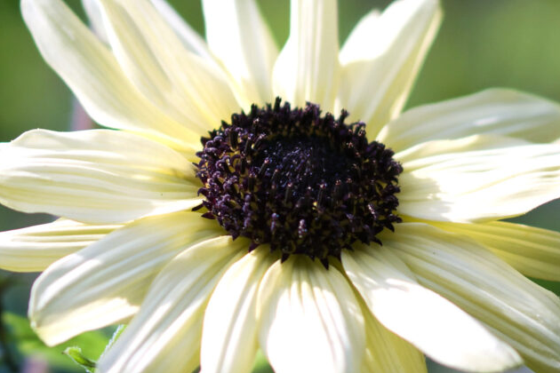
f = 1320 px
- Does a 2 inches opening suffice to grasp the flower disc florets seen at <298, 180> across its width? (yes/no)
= Yes
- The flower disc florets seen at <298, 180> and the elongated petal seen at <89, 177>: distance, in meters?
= 0.035
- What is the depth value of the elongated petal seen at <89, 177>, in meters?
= 0.196
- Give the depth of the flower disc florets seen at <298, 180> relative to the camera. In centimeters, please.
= 21.0
